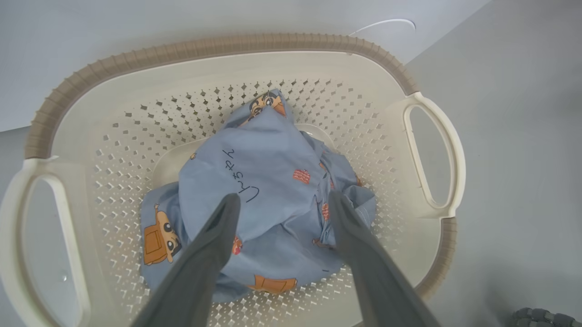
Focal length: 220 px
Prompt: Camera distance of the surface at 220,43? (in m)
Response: approx. 0.163 m

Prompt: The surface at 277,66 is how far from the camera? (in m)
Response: approx. 0.193 m

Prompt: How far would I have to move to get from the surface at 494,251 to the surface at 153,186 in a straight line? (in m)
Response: approx. 0.538 m

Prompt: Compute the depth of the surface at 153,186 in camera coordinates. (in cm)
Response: approx. 22.3 cm

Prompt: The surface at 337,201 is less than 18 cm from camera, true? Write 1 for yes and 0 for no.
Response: 1

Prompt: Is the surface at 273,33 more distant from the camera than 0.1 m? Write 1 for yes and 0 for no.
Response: 1

